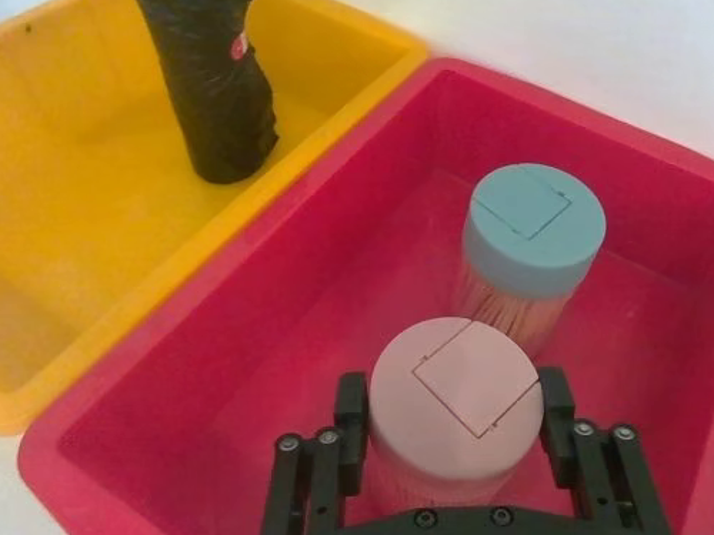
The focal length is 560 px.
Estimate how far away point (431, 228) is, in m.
0.296
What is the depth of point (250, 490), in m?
0.217
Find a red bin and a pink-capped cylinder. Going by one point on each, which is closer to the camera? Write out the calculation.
Red bin: pixel (683, 206), depth ~ 25.5 cm
Pink-capped cylinder: pixel (454, 401), depth ~ 15.4 cm
Depths: 15.4 < 25.5
Closer to the camera: pink-capped cylinder
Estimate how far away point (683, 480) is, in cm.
16.8
